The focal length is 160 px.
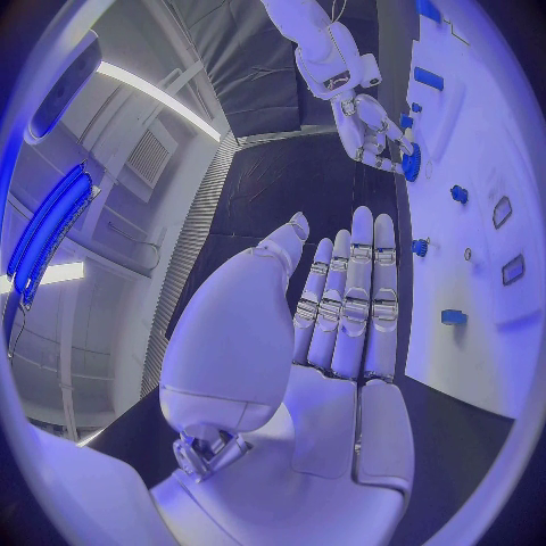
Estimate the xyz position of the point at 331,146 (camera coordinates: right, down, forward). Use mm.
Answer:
(384, -709, 872)

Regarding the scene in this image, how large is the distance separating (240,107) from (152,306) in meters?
1.65

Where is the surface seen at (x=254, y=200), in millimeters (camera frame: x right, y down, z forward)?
(-147, -409, 1001)

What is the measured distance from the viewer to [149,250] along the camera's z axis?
4.605 feet

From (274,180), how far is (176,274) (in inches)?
40.44

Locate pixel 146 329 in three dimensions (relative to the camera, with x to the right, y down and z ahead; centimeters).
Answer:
(-126.3, 42.4, 114.8)

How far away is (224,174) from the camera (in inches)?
51.26

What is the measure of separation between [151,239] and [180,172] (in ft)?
2.62

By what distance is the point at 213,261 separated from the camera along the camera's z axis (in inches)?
40.56

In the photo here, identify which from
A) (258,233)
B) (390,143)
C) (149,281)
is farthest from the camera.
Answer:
(149,281)

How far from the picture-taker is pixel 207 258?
1.06 m

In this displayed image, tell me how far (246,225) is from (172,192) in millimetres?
1340

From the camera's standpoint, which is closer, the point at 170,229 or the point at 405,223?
the point at 405,223

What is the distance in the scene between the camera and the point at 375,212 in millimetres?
647

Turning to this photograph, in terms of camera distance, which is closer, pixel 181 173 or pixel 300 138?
pixel 300 138

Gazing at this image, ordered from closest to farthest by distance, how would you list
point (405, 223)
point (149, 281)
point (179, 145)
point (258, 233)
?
point (405, 223), point (258, 233), point (149, 281), point (179, 145)

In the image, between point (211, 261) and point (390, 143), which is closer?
point (390, 143)

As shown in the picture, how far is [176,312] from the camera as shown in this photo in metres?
1.02

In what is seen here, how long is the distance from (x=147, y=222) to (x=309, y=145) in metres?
1.92

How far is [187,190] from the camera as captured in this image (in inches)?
59.77

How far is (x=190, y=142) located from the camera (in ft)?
5.82

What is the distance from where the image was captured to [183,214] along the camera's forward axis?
1.42 m

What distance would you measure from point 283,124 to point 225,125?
1161 mm
